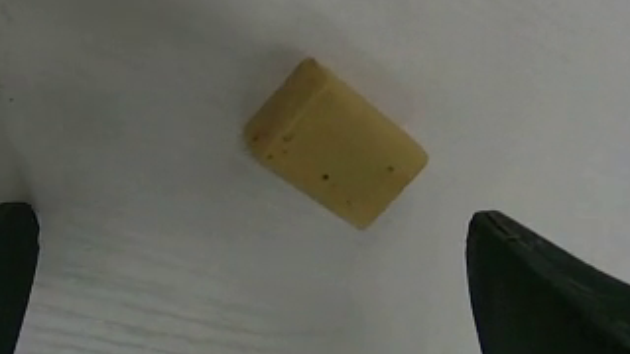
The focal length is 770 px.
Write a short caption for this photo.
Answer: Tan block on a pale surface
I'm curious how long the tan eraser near x=335, y=142 is.
Answer: Estimated 1.3 inches.
Would you say the tan eraser near x=335, y=142 is wider than 2 inches?
Answer: nope
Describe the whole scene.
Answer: A small tan block with a few dark specks lies on a pale grey-white surface. The dark tips of a gripper show at the lower left and lower right edges. Nothing else is on the visible part of the surface.
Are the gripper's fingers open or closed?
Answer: Open, spread apart
